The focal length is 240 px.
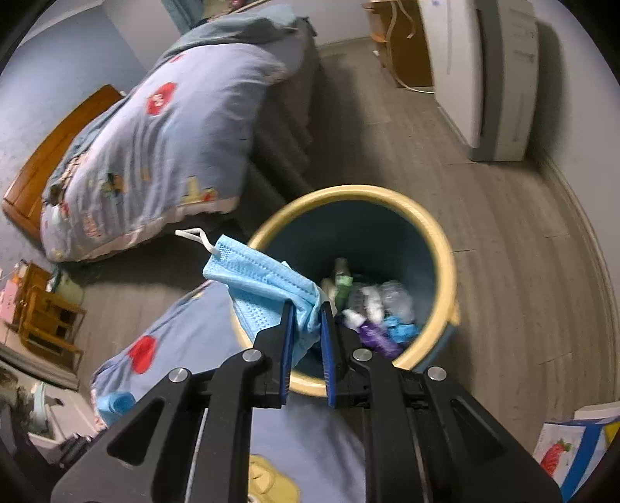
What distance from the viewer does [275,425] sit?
21.4cm

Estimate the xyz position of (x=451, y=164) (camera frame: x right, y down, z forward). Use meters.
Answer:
(0.445, -0.274, 0.598)

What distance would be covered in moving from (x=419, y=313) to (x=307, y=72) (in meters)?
1.095

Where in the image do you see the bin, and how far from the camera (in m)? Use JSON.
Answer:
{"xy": [442, 248], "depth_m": 0.225}

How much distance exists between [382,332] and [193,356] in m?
0.305

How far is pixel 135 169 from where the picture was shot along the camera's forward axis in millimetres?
414

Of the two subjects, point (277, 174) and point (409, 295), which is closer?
point (409, 295)

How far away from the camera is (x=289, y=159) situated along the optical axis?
52.1 centimetres

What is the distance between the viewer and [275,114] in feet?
1.560

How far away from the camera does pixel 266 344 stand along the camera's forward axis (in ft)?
0.276

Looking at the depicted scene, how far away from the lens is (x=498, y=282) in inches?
15.66

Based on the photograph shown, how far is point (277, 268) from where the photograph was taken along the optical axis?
4.93 inches

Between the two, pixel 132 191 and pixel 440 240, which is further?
pixel 132 191

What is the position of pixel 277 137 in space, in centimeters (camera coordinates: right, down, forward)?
(-6.3, -25.2, 47.2)

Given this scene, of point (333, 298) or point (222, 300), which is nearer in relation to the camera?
point (222, 300)

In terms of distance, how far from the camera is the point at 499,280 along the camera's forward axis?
40.0cm

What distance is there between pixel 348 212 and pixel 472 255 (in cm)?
34.9

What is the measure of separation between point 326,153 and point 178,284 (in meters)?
0.706
